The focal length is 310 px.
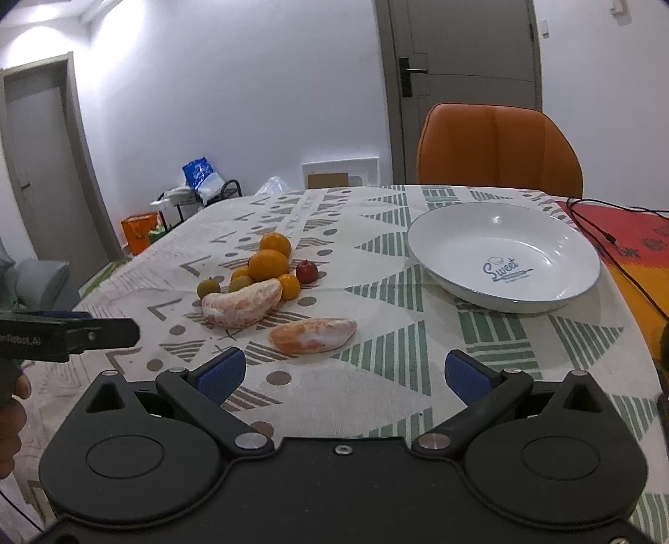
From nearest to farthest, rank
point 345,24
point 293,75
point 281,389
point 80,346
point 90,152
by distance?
point 80,346
point 281,389
point 345,24
point 293,75
point 90,152

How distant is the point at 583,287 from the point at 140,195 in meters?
2.815

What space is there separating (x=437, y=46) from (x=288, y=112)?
942 millimetres

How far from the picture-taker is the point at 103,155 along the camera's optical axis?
1988mm

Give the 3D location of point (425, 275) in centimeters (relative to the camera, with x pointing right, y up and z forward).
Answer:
(8.1, 0.1, 30.4)

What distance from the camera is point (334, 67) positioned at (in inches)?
57.06

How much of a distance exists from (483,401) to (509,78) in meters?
1.836

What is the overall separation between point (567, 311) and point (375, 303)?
0.184 metres

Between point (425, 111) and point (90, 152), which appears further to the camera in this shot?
point (90, 152)

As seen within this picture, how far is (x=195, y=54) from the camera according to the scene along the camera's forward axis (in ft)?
4.872

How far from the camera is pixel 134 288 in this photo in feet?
1.189

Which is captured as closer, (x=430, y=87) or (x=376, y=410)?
(x=376, y=410)

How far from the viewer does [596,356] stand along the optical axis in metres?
0.183

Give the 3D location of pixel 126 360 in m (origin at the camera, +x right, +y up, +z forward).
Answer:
(-0.211, -0.082, 0.243)

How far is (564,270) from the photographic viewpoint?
0.263 m

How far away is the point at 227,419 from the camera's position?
0.064m

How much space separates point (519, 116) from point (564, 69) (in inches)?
30.60

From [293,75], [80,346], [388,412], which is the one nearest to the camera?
[80,346]

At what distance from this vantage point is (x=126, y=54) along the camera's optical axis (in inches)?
58.57

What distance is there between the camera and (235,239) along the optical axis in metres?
0.440

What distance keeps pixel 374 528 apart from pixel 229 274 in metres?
0.359

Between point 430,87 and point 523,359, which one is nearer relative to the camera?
point 523,359

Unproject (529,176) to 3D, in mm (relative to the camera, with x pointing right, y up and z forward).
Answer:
(508, 274, 714)
